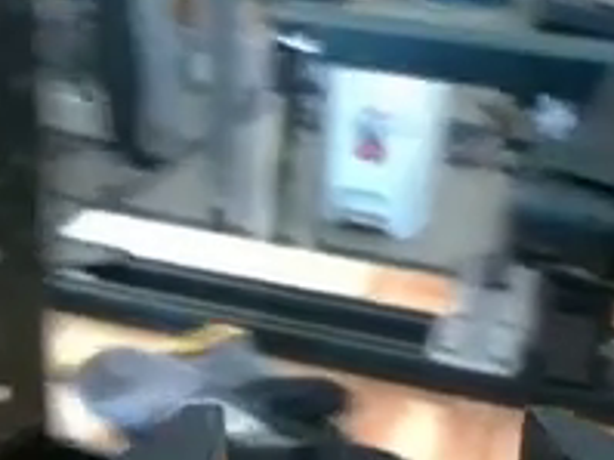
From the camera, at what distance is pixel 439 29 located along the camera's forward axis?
103.7cm

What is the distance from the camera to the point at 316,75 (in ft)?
3.662

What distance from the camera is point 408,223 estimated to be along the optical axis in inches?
127.38

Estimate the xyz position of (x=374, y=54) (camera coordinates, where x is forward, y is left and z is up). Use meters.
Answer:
(1.070, -0.071, 0.185)

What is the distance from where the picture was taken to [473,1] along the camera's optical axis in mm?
1162

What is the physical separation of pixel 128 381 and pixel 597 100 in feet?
1.030

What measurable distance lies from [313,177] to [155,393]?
2.808 m

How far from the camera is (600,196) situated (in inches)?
22.00

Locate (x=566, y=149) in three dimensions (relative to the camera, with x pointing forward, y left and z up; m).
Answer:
(0.576, -0.147, 0.045)

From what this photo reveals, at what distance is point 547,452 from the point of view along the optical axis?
9.7 centimetres

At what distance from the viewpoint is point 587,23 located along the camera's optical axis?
1.018 metres

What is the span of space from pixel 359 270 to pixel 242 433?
301 mm

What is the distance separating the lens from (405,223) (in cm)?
323.0

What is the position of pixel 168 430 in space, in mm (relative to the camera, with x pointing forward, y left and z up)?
(97, 14, -20)

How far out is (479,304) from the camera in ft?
2.301

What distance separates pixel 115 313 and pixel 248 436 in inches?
8.02
